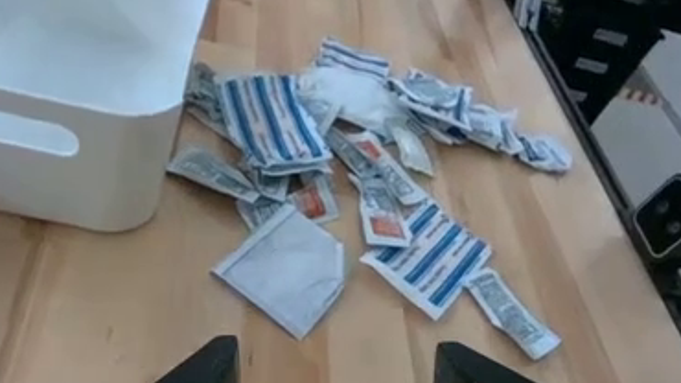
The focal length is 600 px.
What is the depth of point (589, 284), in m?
0.381
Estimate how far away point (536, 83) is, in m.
0.566
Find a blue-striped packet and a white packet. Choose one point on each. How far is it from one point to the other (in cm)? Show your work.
Blue-striped packet: at (275, 133), depth: about 35.6 cm
White packet: at (508, 313), depth: about 33.1 cm
Difference across the image: about 16.8 cm
Depth difference = 35.6 - 33.1 = 2.5 cm
Straight-line distance = sqrt(difference across the image^2 + depth difference^2) = sqrt(16.8^2 + 2.5^2) = 17.0 cm
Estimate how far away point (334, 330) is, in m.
0.291
